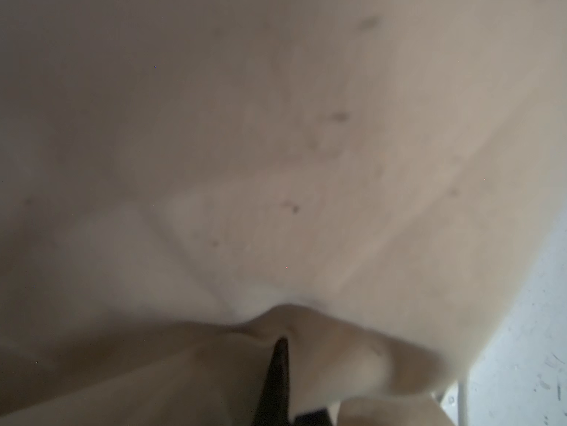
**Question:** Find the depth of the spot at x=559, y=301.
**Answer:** Roughly 15.3 cm.

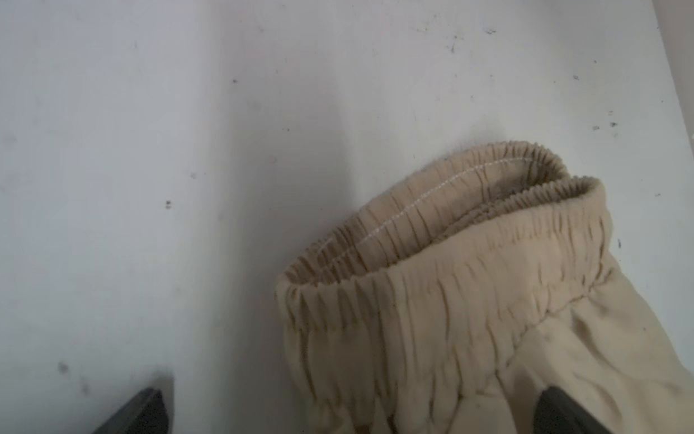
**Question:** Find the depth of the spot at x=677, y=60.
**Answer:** Roughly 44.1 cm.

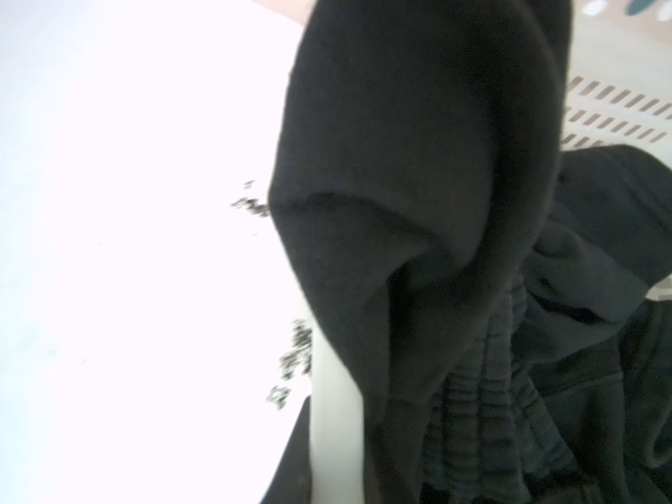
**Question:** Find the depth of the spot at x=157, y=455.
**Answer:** Roughly 14.7 cm.

